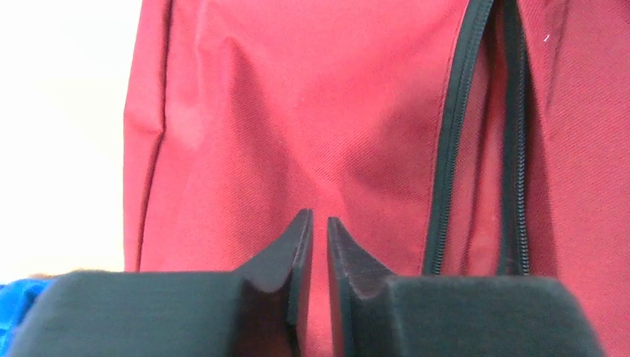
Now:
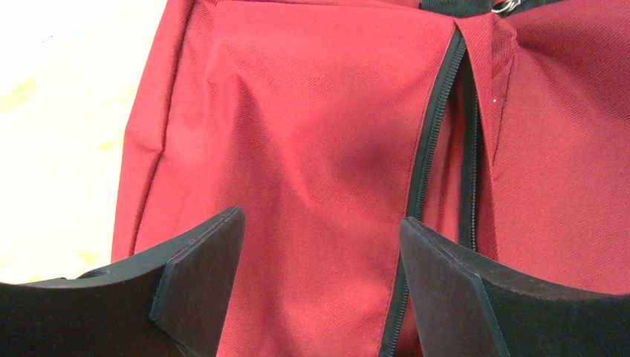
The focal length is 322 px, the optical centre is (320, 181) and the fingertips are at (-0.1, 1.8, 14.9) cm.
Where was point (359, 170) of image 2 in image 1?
[375, 139]
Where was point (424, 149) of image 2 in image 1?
[453, 108]
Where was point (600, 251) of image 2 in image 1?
out of view
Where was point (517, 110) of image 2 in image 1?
[577, 49]
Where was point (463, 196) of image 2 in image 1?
[506, 165]
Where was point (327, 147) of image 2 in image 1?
[337, 114]
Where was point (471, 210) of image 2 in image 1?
[517, 184]
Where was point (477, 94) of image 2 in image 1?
[523, 29]
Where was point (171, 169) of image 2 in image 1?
[173, 151]
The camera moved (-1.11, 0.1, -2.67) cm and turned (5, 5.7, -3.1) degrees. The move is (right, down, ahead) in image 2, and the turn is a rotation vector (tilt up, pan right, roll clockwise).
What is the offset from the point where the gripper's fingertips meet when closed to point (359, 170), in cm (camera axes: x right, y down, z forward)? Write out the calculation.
Same point in image 1: (375, 139)
Lens distortion: small
Without the rotation = (375, 139) rotated by (-5, -5.7, 3.1) degrees = (344, 170)
Parallax in x = 344 - 359 = -15 px
Pixels from centre = 344 - 320 = 24 px
Depth = (focal length * move right - pixels from centre * move ahead) / parallax = (322 * (-1.11) - 24 * (-2.67)) / (-15) = (-357.42 - (-64.08)) / (-15) = -293.34 / (-15) = 19.6 cm
Right of the camera = (x - centre x) * depth / focal length = (359 - 320) * 19.6 / 322 = 2.4 cm
Down from the camera = (y - centre y) * depth / focal length = (170 - 181) * 19.6 / 322 = -0.7 cm
From the fingertips = (right, down, depth) - fingertips = (2.4, -0.7, 19.6) - (-0.1, 1.8, 14.9) = (2.5, -2.5, 4.7) cm
Between the fingers? no
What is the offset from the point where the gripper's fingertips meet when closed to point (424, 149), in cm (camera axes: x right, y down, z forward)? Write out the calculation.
Same point in image 1: (453, 108)
Lens distortion: small
Without the rotation = (453, 108) rotated by (-5, -5.7, 3.1) degrees = (418, 145)
Parallax in x = 418 - 424 = -6 px, too small to triangulate
Depth ≈ 17.8 cm
Right of the camera = (x - centre x) * depth / focal length = (424 - 320) * 17.8 / 322 = 5.7 cm
Down from the camera = (y - centre y) * depth / focal length = (149 - 181) * 17.8 / 322 = -1.8 cm
From the fingertips = (right, down, depth) - fingertips = (5.7, -1.8, 17.8) - (-0.1, 1.8, 14.9) = (5.8, -3.6, 2.9) cm
Between the fingers? no
